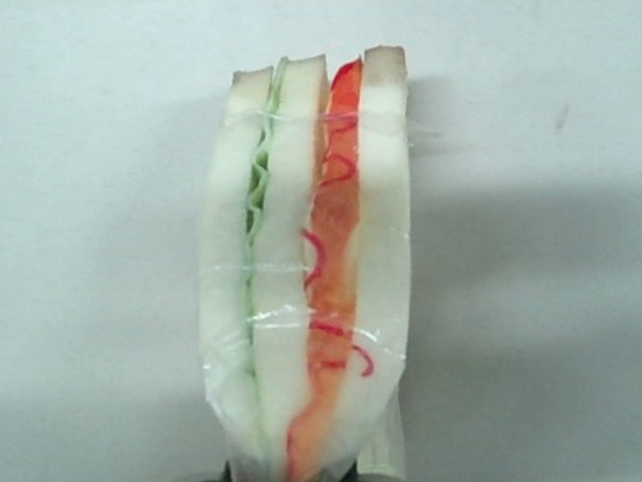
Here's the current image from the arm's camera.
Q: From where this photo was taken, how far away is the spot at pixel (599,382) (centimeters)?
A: 22.6cm
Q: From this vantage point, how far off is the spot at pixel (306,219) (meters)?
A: 0.128m
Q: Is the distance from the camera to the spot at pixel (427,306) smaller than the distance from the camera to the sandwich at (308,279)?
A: no
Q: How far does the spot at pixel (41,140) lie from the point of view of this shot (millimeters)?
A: 217mm
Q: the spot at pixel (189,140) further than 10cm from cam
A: yes
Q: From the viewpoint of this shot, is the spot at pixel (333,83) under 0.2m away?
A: yes
